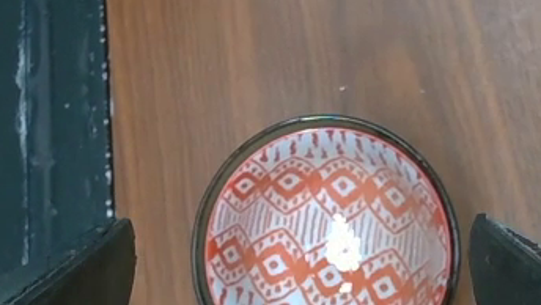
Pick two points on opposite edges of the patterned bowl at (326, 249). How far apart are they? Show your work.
Actual span ≈ 12.5 cm
Edge pixels: (202, 206), (448, 304)
Span in pixels = √((448 − 202)² + (304 − 206)²) = 265 px
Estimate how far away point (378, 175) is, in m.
0.314
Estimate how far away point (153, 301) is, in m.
0.378
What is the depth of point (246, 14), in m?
0.394
